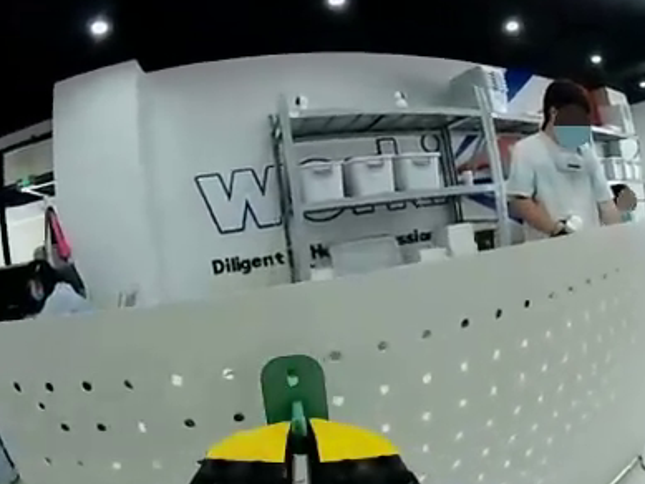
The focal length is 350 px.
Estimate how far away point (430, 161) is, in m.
2.104
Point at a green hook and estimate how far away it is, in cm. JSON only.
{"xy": [294, 390], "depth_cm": 12.9}
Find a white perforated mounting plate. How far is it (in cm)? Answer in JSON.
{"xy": [486, 365], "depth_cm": 18.2}
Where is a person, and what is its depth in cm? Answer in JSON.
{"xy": [554, 176], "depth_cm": 122.5}
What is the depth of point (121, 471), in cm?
15.6
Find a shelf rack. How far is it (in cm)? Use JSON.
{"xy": [377, 193], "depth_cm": 209.9}
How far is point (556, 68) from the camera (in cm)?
300.7
